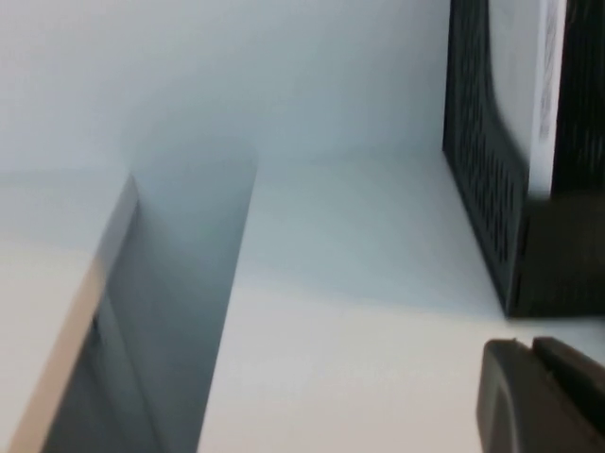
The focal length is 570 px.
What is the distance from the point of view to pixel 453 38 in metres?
0.545

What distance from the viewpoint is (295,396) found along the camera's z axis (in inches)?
13.97

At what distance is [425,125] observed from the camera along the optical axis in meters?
0.613

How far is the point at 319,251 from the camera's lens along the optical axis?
1.598ft

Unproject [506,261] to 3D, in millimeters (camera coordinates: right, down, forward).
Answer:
(143, 19, 395)

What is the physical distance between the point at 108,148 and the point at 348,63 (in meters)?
0.277

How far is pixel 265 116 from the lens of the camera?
610 mm

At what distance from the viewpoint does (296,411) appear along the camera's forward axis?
0.346 meters

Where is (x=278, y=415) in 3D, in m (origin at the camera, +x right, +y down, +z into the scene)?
(-0.012, 0.109, 0.344)

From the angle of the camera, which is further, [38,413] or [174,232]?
[174,232]

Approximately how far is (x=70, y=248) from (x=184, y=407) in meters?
0.405

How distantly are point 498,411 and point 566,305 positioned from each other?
1.060 ft

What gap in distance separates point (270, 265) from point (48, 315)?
177 millimetres

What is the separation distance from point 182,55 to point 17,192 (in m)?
0.237

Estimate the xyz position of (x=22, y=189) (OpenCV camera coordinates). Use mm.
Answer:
(-303, -49, 631)

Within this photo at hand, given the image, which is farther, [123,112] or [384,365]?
[123,112]

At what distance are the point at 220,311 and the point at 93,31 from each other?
0.370 meters

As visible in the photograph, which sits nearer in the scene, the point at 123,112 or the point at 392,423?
the point at 392,423

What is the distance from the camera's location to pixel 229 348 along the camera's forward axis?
0.396m

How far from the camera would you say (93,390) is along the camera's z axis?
27.63 inches

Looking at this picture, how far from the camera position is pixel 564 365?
0.314ft
